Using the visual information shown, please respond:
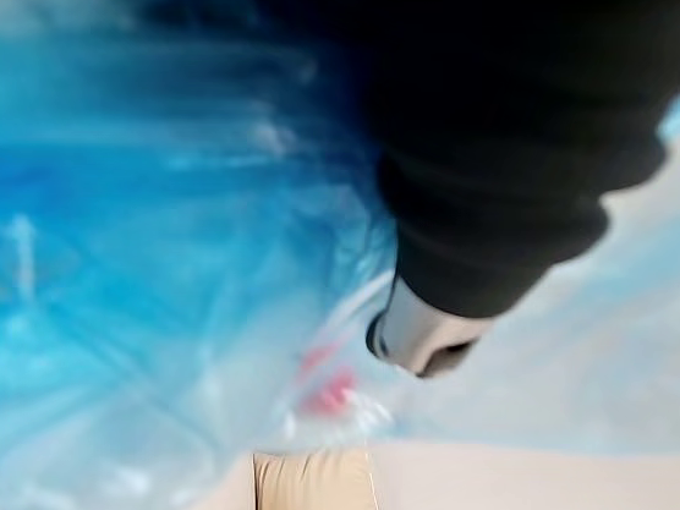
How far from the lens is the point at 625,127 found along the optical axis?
0.147 meters

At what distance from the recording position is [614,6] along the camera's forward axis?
12.2cm

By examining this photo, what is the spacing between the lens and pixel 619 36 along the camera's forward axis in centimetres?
12.5

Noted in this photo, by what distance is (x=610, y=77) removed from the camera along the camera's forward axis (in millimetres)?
133

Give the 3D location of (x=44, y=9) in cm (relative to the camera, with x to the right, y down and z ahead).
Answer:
(-13.3, -11.1, 17.1)

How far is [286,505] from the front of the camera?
791 millimetres

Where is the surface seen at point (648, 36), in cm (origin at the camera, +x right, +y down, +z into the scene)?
(10.0, -7.1, 12.5)

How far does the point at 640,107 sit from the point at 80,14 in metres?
0.243

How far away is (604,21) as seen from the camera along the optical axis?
12.4 cm

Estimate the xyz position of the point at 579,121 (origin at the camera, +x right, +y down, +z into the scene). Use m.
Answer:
(0.091, -0.050, 0.145)

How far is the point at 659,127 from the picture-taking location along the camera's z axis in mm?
154

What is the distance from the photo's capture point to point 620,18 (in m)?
0.123

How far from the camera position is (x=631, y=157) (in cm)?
15.8

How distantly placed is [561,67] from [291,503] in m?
0.922
